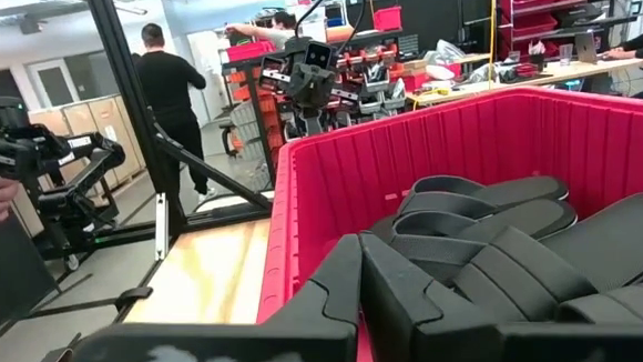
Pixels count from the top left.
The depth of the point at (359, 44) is 2.32 metres.
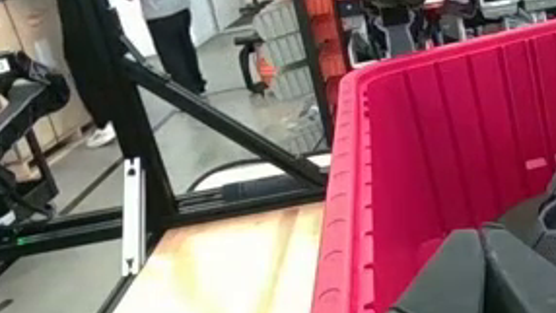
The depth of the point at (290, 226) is 0.80 metres.
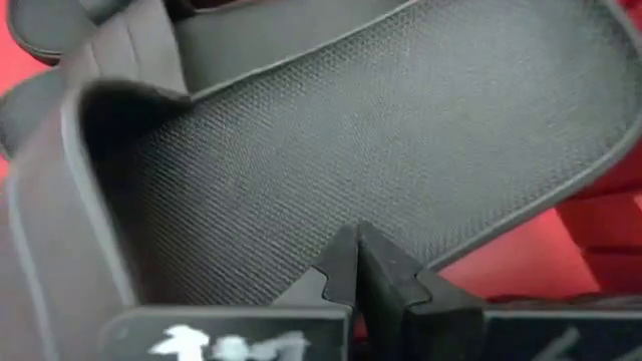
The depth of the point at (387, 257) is 0.08 metres.
